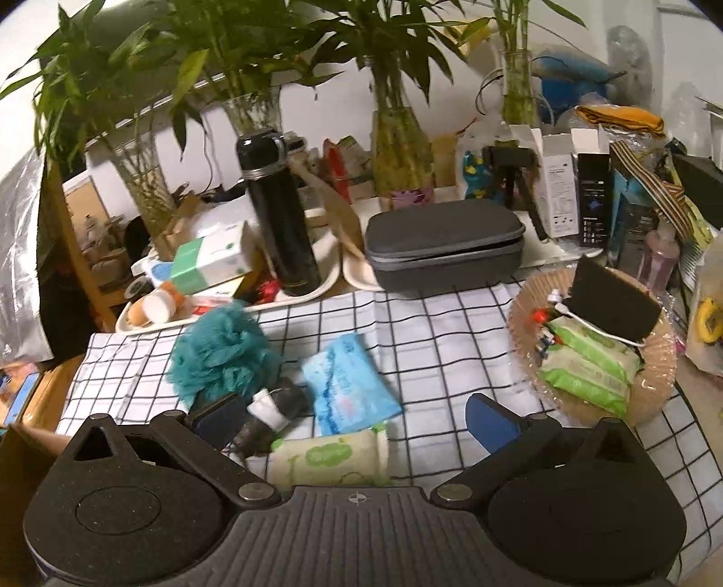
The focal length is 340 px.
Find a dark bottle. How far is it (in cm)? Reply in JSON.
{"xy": [262, 151], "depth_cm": 35.5}
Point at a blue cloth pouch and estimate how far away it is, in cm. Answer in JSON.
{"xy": [352, 398], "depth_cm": 33.0}
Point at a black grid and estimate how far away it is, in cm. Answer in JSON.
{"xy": [438, 349], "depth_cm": 37.0}
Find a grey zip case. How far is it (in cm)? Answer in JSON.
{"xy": [433, 249], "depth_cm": 38.1}
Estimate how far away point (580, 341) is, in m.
0.288
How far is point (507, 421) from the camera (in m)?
0.095
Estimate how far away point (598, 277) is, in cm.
32.4
